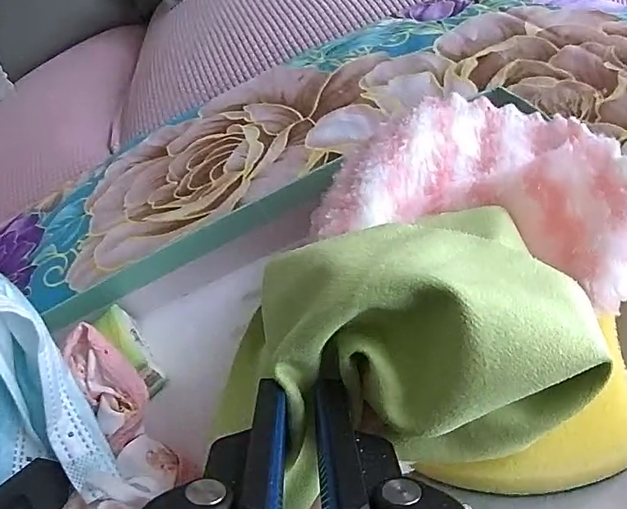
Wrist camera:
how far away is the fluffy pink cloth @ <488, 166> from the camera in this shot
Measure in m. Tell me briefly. 0.164 metres, roughly.
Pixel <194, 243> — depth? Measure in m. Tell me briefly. Roughly 0.224 metres.
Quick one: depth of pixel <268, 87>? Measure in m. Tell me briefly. 0.355 metres, roughly.
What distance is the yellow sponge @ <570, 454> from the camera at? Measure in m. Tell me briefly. The yellow sponge @ <570, 454> sits about 0.112 metres away.
